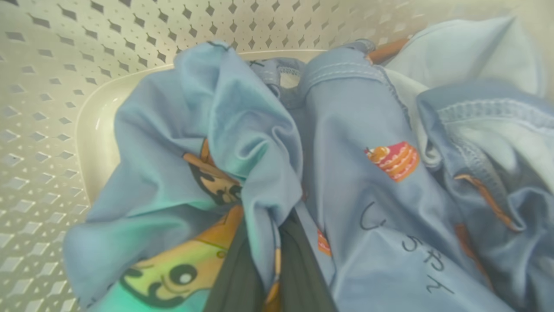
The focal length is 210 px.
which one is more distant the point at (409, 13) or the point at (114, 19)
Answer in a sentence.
My answer is the point at (409, 13).
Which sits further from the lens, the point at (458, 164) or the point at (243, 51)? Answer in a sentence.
The point at (243, 51) lies farther out.
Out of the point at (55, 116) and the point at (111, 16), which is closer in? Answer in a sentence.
The point at (111, 16) sits closer.
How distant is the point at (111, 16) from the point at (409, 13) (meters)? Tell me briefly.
roughly 0.153 m
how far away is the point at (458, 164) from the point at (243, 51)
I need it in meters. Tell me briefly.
approx 0.137 m
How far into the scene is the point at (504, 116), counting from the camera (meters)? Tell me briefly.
Looks like 0.085 m.
